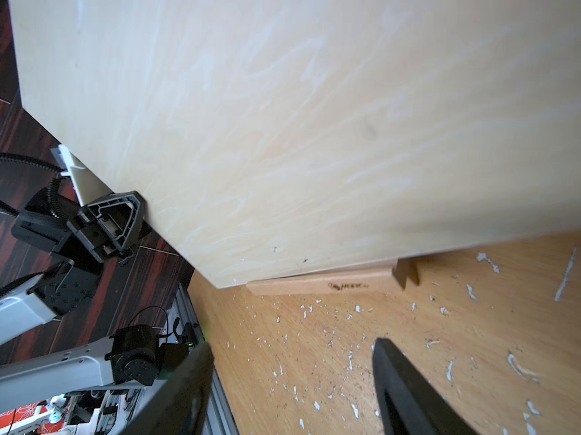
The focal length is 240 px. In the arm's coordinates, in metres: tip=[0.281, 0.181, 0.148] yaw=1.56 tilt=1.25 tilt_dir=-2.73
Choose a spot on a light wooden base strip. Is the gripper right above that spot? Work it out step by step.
Light wooden base strip: at (326, 284)
Where the gripper would land: (451, 372)
Error right in the picture ≈ -0.063 m
Error up in the picture ≈ 0.063 m
Picture right, in the arm's axes = (cos(yaw), sin(yaw)) = (cos(1.56), sin(1.56)) = (0.011, 1.000)
Picture up, in the arm's axes = (-sin(yaw), cos(yaw)) = (-1.000, 0.011)
Move = error right · picture right + error up · picture up = -0.063 · (0.011, 1.000) + 0.063 · (-1.000, 0.011) = (-0.064, -0.062) m
Target = tip + move = (0.281, 0.181) + (-0.064, -0.062) = (0.217, 0.119) m
Distance to move = √((-0.064)² + (-0.062)²) = 0.089 m
Lined up (within 0.02 m)? 0.089 ≥ 0.02, so no
